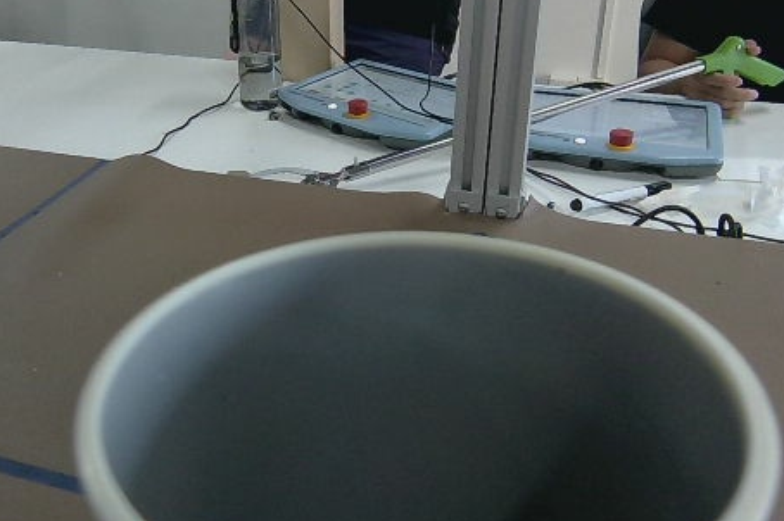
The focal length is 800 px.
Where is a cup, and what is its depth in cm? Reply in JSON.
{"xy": [385, 426], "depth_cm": 15.3}
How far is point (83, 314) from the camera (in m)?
0.584
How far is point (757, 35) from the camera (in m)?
1.364
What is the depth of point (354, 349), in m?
0.147
